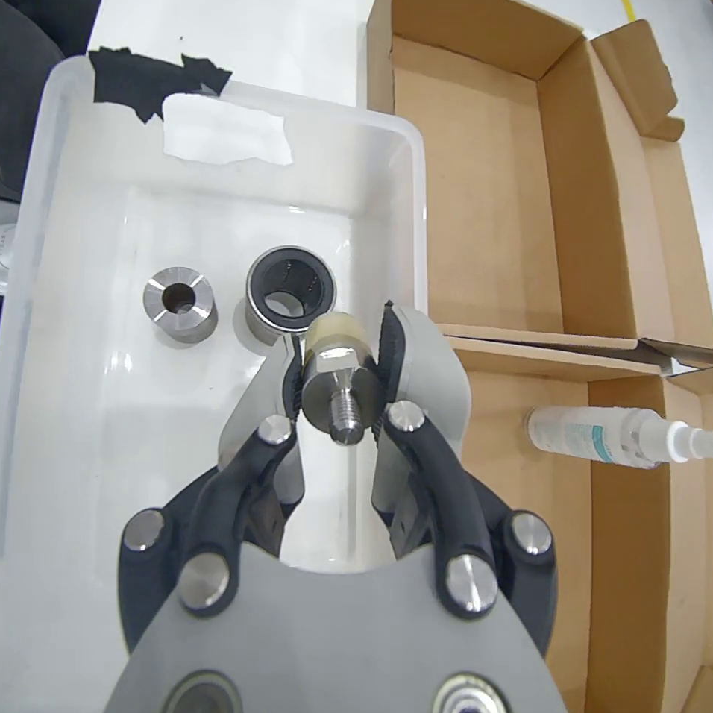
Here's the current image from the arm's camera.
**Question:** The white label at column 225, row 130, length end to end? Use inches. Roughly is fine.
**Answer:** 3 in

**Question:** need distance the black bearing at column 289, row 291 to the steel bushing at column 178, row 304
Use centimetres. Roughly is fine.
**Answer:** 7 cm

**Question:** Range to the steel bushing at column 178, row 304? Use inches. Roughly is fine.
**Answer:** 9 in

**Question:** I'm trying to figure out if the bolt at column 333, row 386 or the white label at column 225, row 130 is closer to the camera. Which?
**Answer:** the bolt

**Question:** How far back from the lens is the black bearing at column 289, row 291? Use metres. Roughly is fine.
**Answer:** 0.24 m

